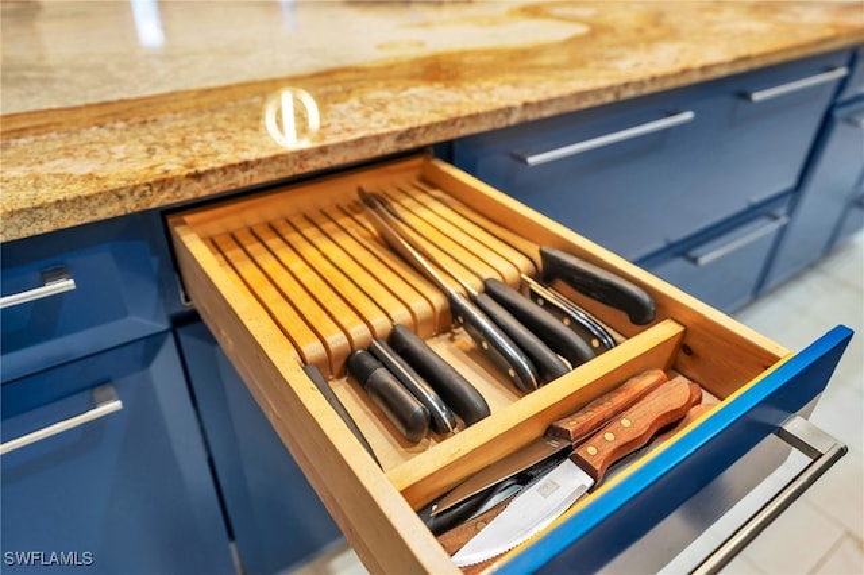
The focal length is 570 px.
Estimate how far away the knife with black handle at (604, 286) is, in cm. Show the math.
Edge pixels: (540, 258), (655, 314)
Physical size: about 12.1 cm
Size in pixels = sqrt((655 - 540)^2 + (314 - 258)^2) = 128 px
Depth = focal length * physical size / size in pixels = 570 * 12.1 / 128 = 53.9 cm
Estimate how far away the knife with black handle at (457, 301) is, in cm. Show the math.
Edge pixels: (359, 196), (538, 387)
Physical size: about 23.8 cm
Size in pixels = sqrt((538 - 359)^2 + (387 - 196)^2) = 262 px
Depth = focal length * physical size / size in pixels = 570 * 23.8 / 262 = 51.8 cm
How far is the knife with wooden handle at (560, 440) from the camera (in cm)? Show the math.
Edge pixels: (431, 511), (666, 374)
Physical size: about 20.5 cm
Size in pixels = sqrt((666 - 431)^2 + (511 - 374)^2) = 272 px
Depth = focal length * physical size / size in pixels = 570 * 20.5 / 272 = 43.0 cm
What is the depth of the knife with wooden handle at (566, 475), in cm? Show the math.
Edge pixels: (459, 566), (692, 382)
Physical size: about 20.7 cm
Size in pixels = sqrt((692 - 459)^2 + (566 - 382)^2) = 297 px
Depth = focal length * physical size / size in pixels = 570 * 20.7 / 297 = 39.7 cm
